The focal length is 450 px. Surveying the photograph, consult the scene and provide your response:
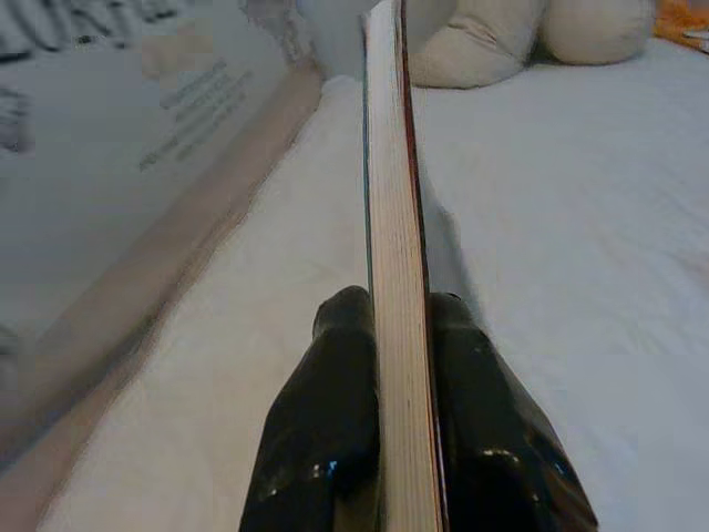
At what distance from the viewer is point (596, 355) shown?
36.2cm

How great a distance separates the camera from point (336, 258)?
1.730 ft

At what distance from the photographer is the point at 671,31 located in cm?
99.3

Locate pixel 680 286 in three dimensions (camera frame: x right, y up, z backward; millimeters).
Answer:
(299, -19, -407)

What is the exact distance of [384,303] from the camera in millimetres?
75

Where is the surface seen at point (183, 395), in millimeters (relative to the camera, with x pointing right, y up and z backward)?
(-151, -113, -389)

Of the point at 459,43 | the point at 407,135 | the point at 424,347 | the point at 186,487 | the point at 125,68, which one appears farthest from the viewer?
the point at 459,43

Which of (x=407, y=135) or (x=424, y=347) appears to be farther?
(x=407, y=135)

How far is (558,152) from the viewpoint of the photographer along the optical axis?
0.661 meters

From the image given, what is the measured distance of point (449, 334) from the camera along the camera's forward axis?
0.071 m

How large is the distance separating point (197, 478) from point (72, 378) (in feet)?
0.519

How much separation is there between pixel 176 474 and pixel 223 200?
1.336 ft

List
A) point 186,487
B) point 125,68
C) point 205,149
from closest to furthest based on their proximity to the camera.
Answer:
1. point 186,487
2. point 125,68
3. point 205,149

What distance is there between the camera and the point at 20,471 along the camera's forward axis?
33.4 centimetres

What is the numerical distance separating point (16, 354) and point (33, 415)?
51 mm

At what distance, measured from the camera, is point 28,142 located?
38.2cm

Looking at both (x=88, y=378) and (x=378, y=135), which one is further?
(x=88, y=378)

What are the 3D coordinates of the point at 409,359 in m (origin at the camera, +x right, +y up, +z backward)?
(0.008, -0.014, -0.069)

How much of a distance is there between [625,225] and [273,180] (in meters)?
0.501

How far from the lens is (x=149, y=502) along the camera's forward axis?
0.314m

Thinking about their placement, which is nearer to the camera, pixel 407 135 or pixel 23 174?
pixel 407 135

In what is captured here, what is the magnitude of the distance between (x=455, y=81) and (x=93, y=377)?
858 mm

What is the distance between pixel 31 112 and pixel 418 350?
45.7 centimetres
